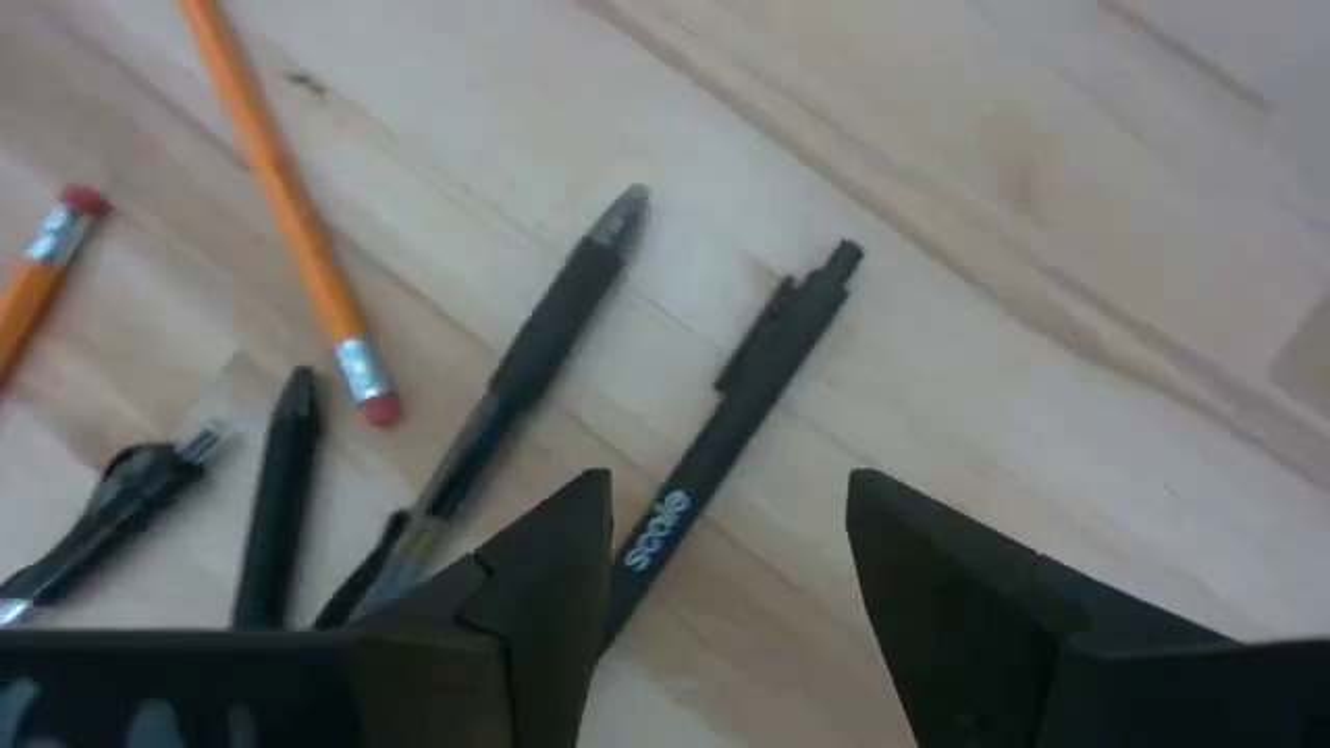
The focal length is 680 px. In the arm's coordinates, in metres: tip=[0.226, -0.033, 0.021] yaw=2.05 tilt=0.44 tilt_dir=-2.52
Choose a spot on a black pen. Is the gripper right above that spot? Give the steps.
Black pen: at (717, 445)
Spot straight below the gripper: (728, 479)
Offset right in the picture ≈ -0.002 m
Offset up in the picture ≈ 0.007 m
Picture right, in the arm's axes = (cos(yaw), sin(yaw)) = (cos(2.05), sin(2.05)) = (-0.461, 0.887)
Picture up, in the arm's axes = (-sin(yaw), cos(yaw)) = (-0.887, -0.461)
Move = offset right × picture right + offset up × picture up = -0.002 × (-0.461, 0.887) + 0.007 × (-0.887, -0.461) = (-0.005, -0.005) m
Target = tip + move = (0.226, -0.033) + (-0.005, -0.005) = (0.221, -0.038) m
Distance to move = √((-0.005)² + (-0.005)²) = 0.007 m
Lined up (within 0.02 m)? 0.007 < 0.02, so yes
